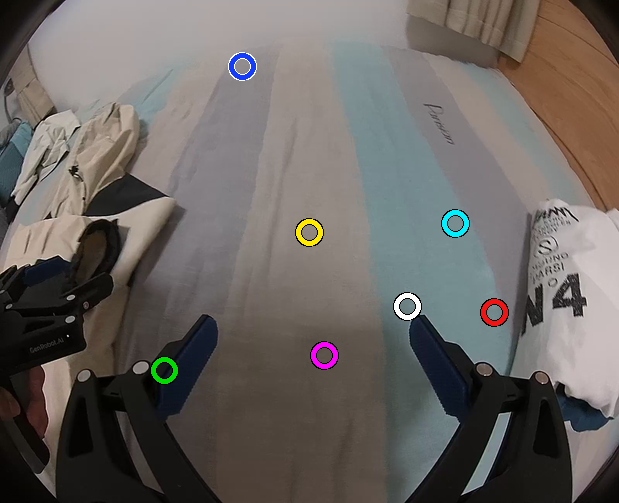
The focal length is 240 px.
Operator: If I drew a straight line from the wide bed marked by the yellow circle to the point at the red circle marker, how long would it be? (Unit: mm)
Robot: The distance from the wide bed marked by the yellow circle to the point at the red circle marker is 219 mm.
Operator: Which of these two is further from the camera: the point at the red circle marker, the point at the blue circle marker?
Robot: Of the point at the red circle marker and the point at the blue circle marker, the more distant from the viewpoint is the point at the blue circle marker.
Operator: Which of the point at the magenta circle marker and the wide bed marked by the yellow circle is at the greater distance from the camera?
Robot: Of the point at the magenta circle marker and the wide bed marked by the yellow circle, the one farther from the camera is the wide bed marked by the yellow circle.
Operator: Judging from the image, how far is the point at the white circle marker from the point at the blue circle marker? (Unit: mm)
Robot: The straight-line distance between the point at the white circle marker and the point at the blue circle marker is 663 mm.
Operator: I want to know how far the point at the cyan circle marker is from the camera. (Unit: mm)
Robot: The distance from the camera to the point at the cyan circle marker comes out to 251 mm.
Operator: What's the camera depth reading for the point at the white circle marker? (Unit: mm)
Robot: The distance between the lens and the point at the white circle marker is 203 mm.
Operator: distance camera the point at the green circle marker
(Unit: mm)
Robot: The camera sees the point at the green circle marker at a depth of 64 mm.
